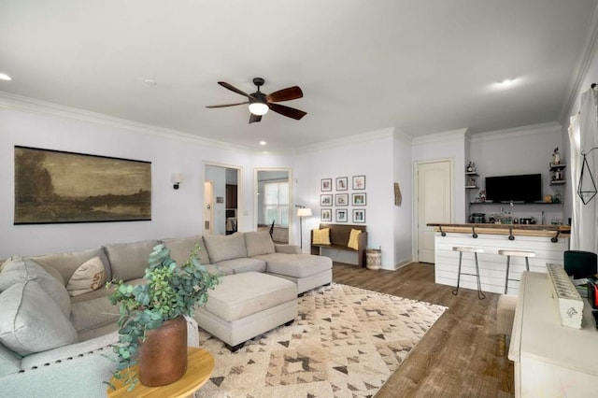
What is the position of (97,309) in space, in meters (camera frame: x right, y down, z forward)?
(-1.65, 0.91, 2.23)

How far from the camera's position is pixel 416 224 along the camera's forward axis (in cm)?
602

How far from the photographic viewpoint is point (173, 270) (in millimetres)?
1158

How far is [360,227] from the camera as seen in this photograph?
5.72 metres

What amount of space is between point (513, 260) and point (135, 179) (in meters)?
5.97

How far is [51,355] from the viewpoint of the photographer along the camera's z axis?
3.90ft

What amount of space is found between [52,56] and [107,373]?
3.03m

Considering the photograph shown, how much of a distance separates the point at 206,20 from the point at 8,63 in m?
2.32

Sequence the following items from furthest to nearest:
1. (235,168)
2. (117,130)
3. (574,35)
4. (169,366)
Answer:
(235,168) > (117,130) > (574,35) > (169,366)

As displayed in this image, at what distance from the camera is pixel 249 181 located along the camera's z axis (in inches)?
261

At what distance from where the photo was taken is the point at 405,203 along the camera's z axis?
5824mm

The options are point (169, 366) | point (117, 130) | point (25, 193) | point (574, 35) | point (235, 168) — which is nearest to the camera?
point (169, 366)

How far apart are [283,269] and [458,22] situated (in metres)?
3.36

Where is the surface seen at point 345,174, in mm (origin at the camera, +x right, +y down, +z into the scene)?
(1024, -548, 6039)

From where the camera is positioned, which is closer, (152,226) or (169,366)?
(169,366)

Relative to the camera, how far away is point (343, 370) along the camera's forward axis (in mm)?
2141

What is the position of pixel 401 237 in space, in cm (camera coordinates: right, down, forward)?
(211, 80, 564)

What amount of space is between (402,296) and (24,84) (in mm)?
5494

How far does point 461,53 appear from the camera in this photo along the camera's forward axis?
267cm

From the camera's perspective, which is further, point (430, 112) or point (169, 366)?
point (430, 112)

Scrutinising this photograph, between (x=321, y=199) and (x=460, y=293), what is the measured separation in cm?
338

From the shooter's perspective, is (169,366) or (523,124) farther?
(523,124)

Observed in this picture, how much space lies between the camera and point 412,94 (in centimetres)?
364
